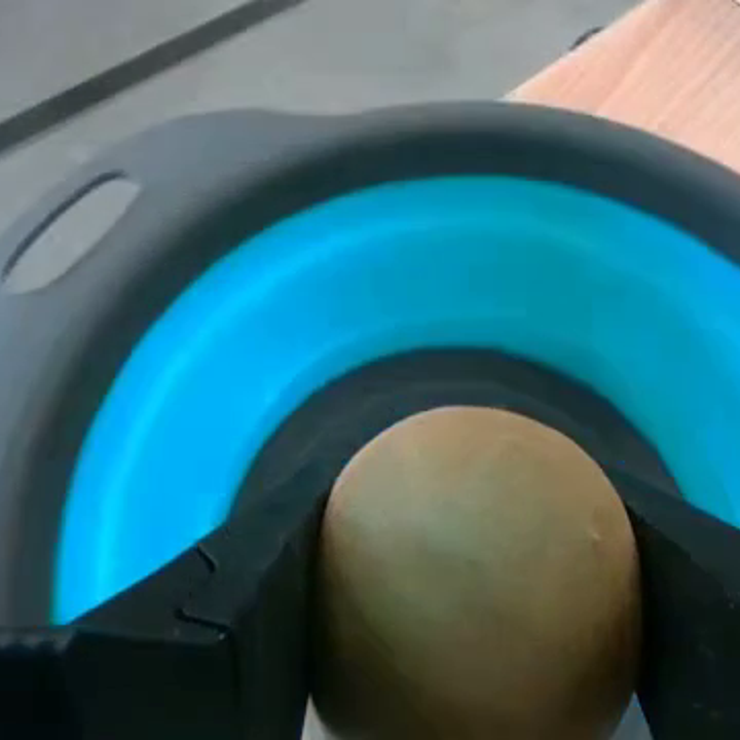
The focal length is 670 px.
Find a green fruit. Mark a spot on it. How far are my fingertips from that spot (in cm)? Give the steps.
Where the fingertips would meet: at (462, 492), depth: about 11.0 cm
Green fruit: at (479, 556), depth: about 7.6 cm
Forward = object depth - fingertip depth = 7.6 - 11.0 = -3.4 cm
Right of the fingertips: about -0.1 cm
Down from the fingertips: about 0.2 cm
Distance = sqrt(forward^2 + right^2 + down^2) = sqrt((-3.4)^2 + (-0.1)^2 + 0.2^2) = 3.4 cm
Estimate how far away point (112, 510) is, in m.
0.133
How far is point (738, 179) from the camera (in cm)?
15.7
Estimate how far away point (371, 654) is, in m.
0.077
